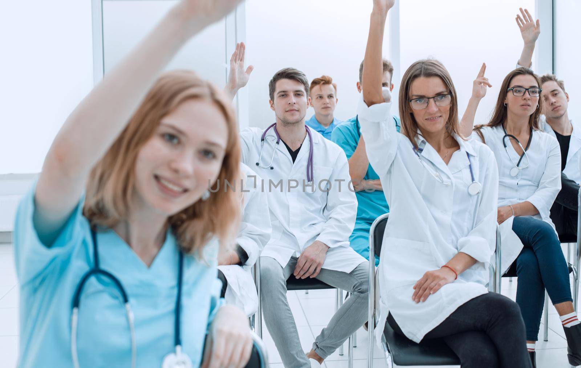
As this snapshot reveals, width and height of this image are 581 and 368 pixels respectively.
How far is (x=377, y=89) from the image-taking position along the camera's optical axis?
1.55m

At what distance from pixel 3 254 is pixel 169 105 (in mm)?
4314

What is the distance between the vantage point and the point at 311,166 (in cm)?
235

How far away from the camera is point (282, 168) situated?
2.37m

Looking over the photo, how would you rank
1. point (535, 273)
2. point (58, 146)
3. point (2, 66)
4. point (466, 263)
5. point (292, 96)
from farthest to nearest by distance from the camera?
point (2, 66) → point (292, 96) → point (535, 273) → point (466, 263) → point (58, 146)

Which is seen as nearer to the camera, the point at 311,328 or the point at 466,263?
the point at 466,263

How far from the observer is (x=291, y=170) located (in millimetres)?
2363

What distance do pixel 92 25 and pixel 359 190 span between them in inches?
117

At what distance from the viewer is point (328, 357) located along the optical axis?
230 cm

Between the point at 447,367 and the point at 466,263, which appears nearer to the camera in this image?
the point at 466,263

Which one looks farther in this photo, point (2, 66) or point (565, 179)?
point (2, 66)

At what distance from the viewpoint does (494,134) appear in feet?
7.93

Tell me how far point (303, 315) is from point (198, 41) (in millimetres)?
2616

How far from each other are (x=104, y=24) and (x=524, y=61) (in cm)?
337

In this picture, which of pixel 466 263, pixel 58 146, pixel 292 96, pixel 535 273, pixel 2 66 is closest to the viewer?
pixel 58 146

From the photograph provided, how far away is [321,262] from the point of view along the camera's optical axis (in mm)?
2051

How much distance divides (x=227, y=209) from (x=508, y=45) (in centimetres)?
440

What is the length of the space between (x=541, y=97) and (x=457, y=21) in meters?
2.01

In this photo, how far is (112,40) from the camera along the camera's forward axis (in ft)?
13.8

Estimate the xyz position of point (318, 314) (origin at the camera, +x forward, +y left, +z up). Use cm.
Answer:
(285, -17, -77)

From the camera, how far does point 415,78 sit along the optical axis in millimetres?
1713

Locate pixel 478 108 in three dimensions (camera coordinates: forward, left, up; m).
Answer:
(4.53, -1.78, 0.71)

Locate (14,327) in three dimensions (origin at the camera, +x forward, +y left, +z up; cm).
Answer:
(256, 147, -77)
